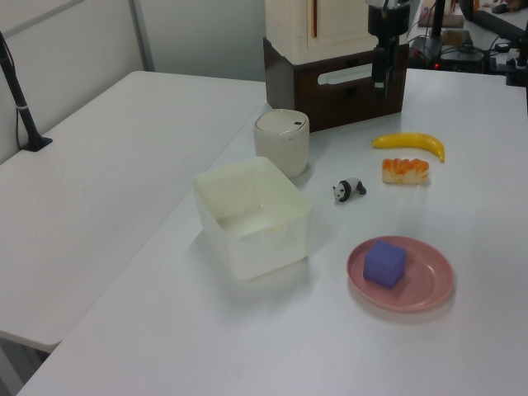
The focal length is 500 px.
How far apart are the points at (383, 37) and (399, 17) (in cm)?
4.3
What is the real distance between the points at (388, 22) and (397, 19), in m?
0.02
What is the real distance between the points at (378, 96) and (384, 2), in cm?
17.3
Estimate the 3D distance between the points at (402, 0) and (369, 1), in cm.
5.9
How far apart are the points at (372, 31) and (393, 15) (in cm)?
5.0
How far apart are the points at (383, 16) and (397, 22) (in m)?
0.03
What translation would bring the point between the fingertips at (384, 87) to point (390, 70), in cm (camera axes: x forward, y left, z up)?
2.0, -1.7, 4.0
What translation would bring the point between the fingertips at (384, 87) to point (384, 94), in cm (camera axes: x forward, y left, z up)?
-4.4, 1.1, -2.2
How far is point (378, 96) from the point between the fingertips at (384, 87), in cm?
5.5
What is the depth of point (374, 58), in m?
0.92
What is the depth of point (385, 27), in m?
0.91
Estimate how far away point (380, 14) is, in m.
0.91
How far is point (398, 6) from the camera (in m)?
0.90
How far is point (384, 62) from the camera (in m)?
0.92
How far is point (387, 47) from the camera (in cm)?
93.1
